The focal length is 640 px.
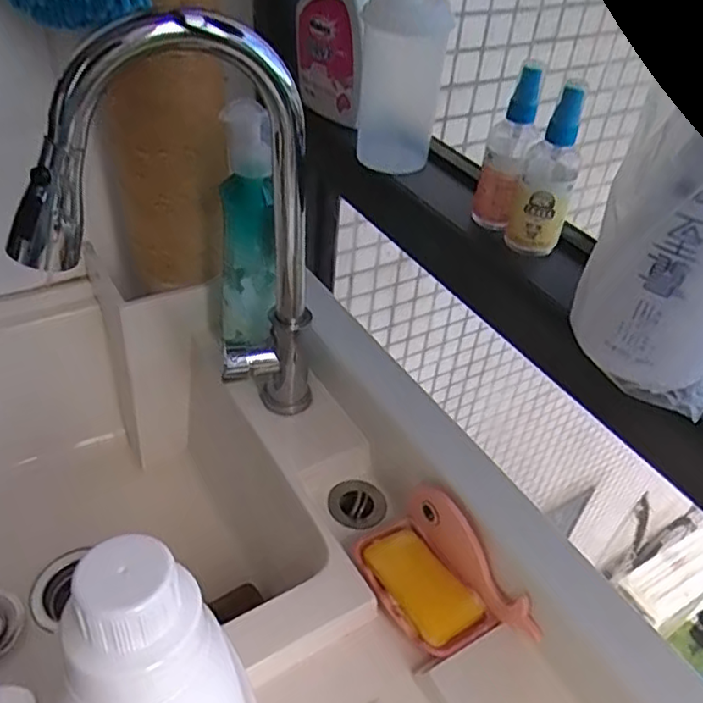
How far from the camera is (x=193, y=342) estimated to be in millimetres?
793

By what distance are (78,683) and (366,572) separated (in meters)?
0.340

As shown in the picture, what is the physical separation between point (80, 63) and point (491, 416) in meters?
1.449

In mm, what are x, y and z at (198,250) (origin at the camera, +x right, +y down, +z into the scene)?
(-178, -118, 747)

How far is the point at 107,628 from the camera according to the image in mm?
240

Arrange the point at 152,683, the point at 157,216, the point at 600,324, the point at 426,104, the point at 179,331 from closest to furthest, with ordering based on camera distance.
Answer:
the point at 152,683 → the point at 600,324 → the point at 426,104 → the point at 157,216 → the point at 179,331

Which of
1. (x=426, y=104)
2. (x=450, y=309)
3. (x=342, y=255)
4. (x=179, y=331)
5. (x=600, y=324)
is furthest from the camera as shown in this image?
(x=450, y=309)

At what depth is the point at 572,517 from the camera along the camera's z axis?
2.587 meters

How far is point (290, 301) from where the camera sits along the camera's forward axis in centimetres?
62.7

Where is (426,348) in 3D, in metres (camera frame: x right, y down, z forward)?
(0.160, -0.006, 1.365)

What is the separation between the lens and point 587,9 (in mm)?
1033

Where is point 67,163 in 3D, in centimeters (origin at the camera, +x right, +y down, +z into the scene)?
(-19.7, -13.0, 44.3)

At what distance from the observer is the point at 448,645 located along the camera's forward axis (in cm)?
52.7

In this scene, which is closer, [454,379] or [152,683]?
[152,683]

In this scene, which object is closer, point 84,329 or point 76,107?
point 76,107

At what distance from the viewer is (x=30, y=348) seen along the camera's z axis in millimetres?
794

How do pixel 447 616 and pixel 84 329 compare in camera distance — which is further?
pixel 84 329

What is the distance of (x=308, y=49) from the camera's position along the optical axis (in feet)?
2.255

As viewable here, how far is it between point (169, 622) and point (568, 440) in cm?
207.2

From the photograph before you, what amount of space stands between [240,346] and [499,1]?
0.667 m

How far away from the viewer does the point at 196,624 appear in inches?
10.62

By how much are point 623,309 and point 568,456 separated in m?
2.025

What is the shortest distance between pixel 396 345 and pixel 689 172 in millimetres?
968
